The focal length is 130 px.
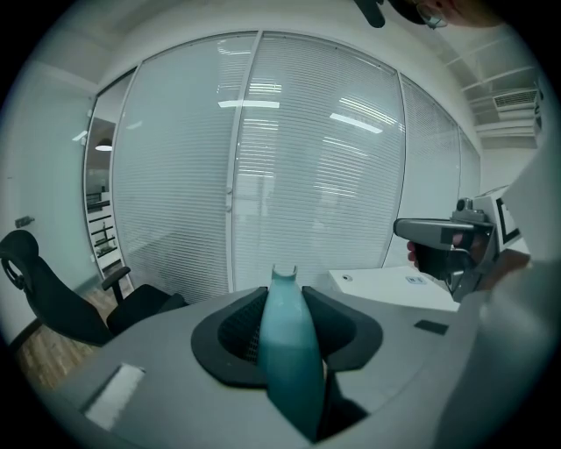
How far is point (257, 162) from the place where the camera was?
64.4cm

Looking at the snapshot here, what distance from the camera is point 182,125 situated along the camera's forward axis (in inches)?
21.69

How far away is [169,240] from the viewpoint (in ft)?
2.37

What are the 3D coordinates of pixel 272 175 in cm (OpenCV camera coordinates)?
(-5.8, -24.9, 66.7)

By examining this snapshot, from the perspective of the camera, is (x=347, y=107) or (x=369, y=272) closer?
(x=347, y=107)

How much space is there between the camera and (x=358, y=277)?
72.6cm

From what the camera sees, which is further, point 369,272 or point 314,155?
point 369,272

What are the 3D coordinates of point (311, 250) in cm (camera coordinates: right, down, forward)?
(17.3, 16.5, 79.0)

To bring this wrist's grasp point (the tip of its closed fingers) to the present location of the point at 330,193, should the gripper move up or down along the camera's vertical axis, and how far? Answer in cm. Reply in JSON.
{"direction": "up", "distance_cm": 22.2}

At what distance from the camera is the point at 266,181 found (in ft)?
2.21

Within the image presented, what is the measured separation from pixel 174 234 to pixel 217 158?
55.6cm

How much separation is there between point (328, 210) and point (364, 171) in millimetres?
329

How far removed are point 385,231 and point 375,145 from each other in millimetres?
574

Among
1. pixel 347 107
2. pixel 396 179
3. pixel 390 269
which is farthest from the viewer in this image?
pixel 390 269

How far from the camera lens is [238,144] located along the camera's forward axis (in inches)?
24.07

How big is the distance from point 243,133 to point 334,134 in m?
0.49

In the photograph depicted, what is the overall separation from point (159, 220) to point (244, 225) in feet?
1.96

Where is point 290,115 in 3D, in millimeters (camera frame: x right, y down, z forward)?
(39, -574, 587)

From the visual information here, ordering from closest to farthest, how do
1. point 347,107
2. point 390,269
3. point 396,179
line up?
point 347,107 < point 396,179 < point 390,269

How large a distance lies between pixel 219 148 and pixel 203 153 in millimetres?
95

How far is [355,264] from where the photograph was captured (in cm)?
84.1

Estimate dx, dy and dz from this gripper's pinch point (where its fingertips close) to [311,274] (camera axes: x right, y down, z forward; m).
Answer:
(0.180, 0.283, 0.726)

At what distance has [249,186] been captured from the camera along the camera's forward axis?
0.67 m

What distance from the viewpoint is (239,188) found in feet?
2.21

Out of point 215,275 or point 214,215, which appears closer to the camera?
point 214,215

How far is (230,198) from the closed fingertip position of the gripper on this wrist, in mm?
658

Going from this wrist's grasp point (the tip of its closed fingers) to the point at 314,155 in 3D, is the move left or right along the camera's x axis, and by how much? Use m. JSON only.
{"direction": "right", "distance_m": 0.157}
